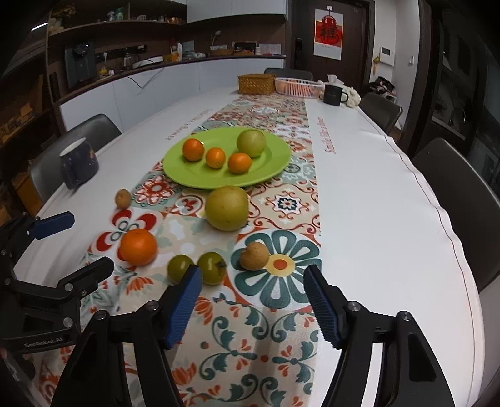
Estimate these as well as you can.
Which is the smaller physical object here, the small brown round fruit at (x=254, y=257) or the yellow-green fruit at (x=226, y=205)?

The small brown round fruit.

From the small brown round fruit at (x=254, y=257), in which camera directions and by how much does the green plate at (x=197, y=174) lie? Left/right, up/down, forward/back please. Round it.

Left: 3in, up: 4in, forward: 5in.

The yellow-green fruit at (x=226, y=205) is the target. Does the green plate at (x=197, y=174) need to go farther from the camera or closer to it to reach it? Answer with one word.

Closer.

